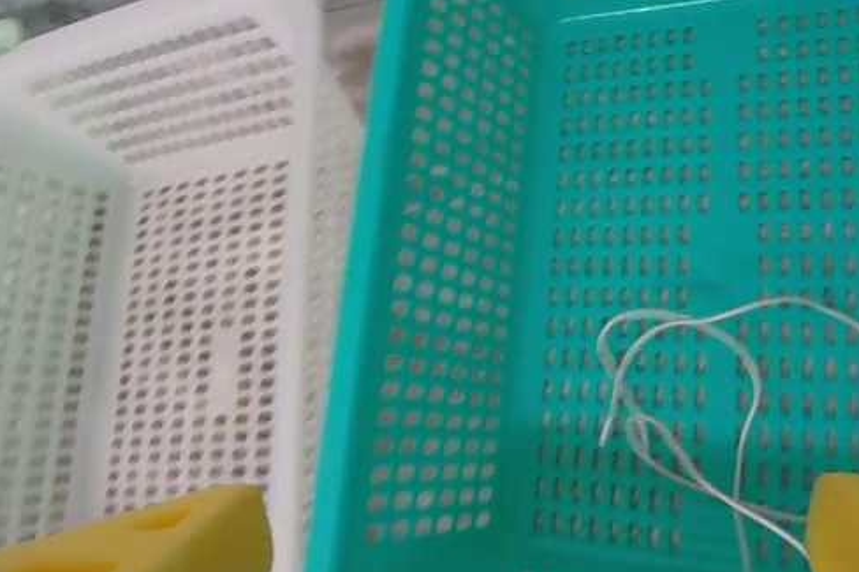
Q1. Would turning the camera right swing it toward or away from the green basket at pixel <701, 71>?
A1. toward

Q2. Would cropping away the right half of this picture keep the part of the green basket at pixel <701, 71> in view?
A2. no

